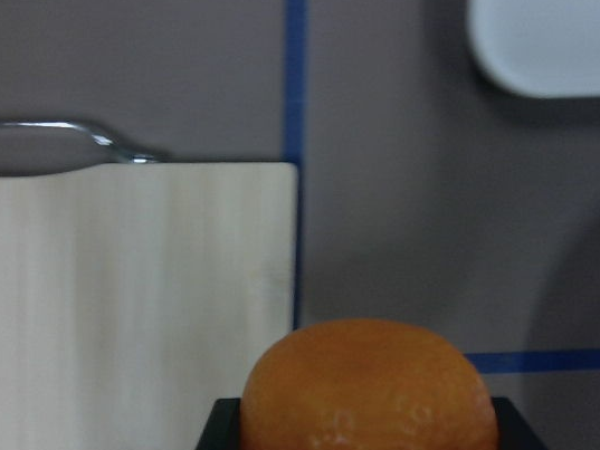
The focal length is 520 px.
**Question:** camera to the point at (453, 26) distance pls
**Answer:** About 0.211 m

**Question:** need distance the point at (143, 130) to the point at (453, 26)
**Answer:** About 0.131 m

**Question:** Report the depth value at the point at (227, 49).
**Answer:** About 0.204 m

**Question:** How far away from the viewer does the point at (143, 130) sit?
**Answer:** About 0.204 m

**Question:** the camera and the point at (39, 274) more than 0.08 m apart?
**Answer:** Yes

**Question:** Please tell me the depth of the point at (209, 312) as seen from the camera.
**Answer:** About 0.213 m

